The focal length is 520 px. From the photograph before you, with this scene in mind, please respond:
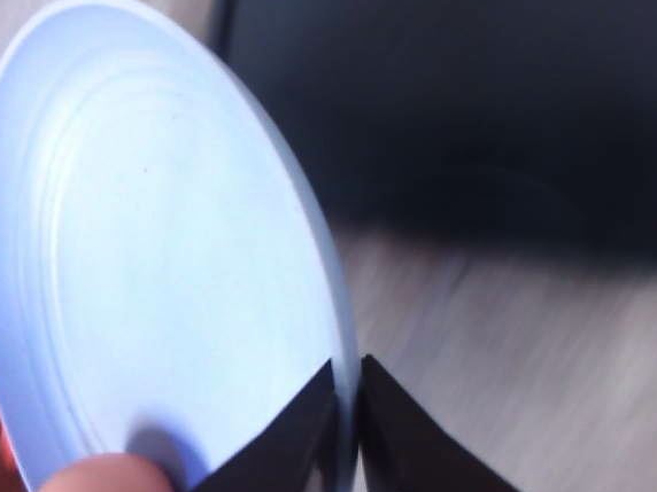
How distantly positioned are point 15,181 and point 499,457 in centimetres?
21.1

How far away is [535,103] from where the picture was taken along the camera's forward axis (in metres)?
0.187

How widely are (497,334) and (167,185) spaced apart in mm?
130

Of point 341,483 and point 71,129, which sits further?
point 71,129

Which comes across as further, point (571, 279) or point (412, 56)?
point (412, 56)

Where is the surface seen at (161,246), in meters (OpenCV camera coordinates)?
(-0.054, 0.000, 0.172)

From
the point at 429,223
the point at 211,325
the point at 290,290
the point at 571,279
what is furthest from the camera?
the point at 429,223

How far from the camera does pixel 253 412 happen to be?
15.0 centimetres

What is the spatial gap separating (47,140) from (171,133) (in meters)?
0.067

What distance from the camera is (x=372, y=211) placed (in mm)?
232

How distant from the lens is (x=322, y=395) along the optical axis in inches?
3.95

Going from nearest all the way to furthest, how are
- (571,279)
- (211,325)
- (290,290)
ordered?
(290,290), (211,325), (571,279)

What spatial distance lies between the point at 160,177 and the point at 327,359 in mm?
83

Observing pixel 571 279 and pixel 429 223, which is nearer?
pixel 571 279

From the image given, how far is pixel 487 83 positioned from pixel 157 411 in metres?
0.171

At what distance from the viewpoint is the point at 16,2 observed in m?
0.511

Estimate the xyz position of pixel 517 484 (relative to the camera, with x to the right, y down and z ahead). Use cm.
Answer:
(6.9, 8.7, 18.8)

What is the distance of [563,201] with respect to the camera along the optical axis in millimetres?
179

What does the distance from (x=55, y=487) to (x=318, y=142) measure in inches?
6.86

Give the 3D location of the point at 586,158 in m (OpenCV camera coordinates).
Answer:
(0.088, -0.030, 0.175)

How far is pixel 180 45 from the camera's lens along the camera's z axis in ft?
0.406

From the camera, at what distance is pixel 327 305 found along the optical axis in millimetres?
96

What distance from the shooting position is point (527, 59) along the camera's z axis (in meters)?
0.190
